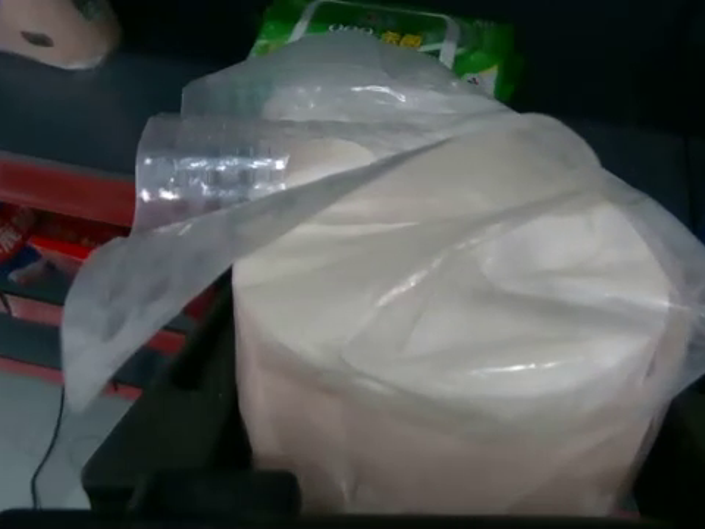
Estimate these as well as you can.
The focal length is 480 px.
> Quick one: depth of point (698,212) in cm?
34.1
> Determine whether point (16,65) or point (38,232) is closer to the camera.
point (16,65)
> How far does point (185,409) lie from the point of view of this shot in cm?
8.1
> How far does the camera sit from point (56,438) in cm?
123.3
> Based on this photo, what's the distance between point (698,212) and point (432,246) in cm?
36.1
